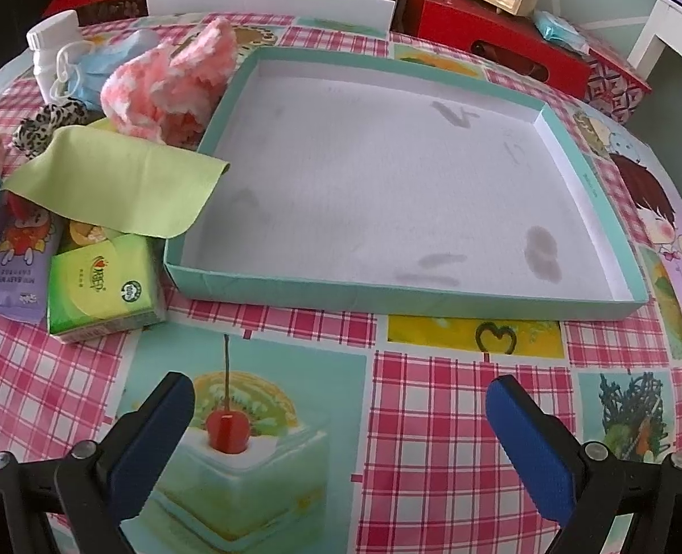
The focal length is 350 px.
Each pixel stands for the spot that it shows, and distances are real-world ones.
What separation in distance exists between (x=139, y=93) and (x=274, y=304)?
0.481 ft

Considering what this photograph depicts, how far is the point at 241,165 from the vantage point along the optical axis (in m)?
0.21

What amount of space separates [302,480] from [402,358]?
0.07 meters

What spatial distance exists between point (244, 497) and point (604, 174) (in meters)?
0.43

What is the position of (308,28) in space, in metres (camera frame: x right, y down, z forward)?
(-0.039, -0.303, 0.347)

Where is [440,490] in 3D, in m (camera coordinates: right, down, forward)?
(0.045, 0.097, 0.133)

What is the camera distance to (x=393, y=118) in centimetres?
26.2

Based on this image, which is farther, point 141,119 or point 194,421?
point 141,119

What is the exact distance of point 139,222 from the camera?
6.26 inches

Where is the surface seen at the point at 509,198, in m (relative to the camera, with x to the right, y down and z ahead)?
(0.124, -0.057, 0.233)

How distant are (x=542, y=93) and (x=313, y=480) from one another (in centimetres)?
49.3

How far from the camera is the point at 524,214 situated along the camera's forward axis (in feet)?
0.75

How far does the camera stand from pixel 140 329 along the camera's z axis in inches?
6.11

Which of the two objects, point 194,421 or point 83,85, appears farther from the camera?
point 83,85

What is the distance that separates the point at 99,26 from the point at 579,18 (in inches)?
38.70

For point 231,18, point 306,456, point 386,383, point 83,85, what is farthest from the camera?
point 231,18

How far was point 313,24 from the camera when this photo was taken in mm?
355

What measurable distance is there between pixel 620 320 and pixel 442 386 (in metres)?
0.16

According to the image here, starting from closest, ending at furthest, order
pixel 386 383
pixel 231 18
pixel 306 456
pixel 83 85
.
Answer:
1. pixel 306 456
2. pixel 386 383
3. pixel 83 85
4. pixel 231 18

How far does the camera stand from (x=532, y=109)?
0.29 meters

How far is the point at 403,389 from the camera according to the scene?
158 mm

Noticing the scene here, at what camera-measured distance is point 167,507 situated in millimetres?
113

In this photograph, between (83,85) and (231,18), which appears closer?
(83,85)
